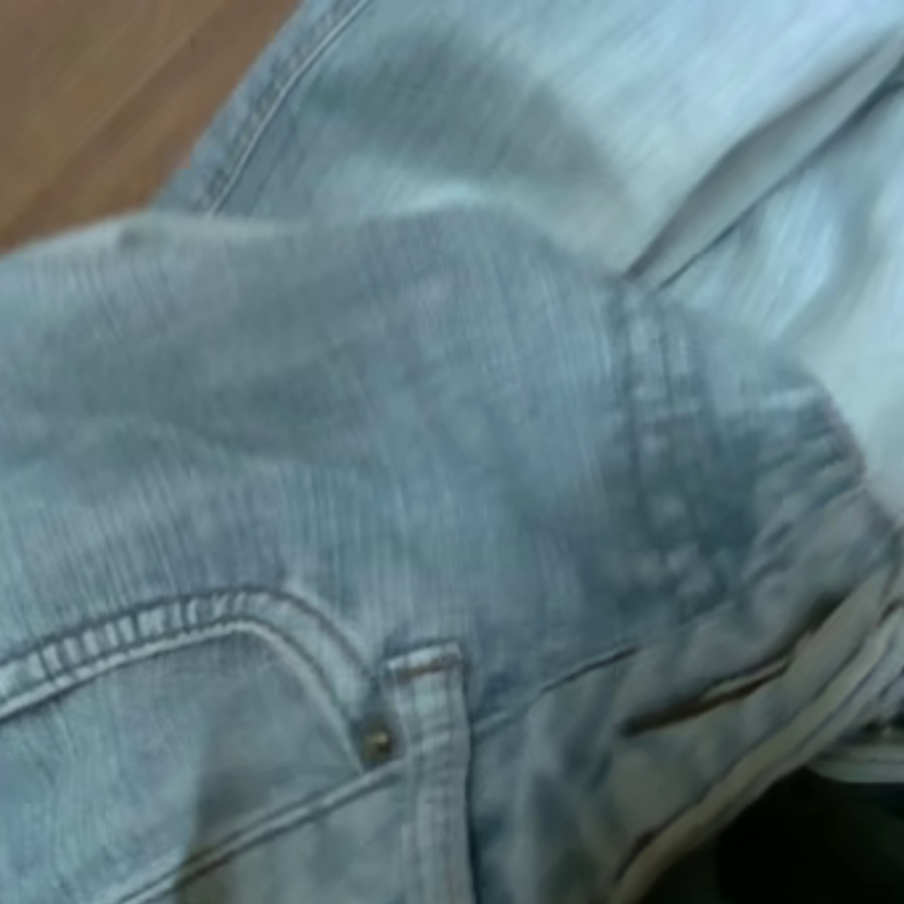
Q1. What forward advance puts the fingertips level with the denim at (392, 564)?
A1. About 5.4cm.

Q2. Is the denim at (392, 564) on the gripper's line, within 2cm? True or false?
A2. True.

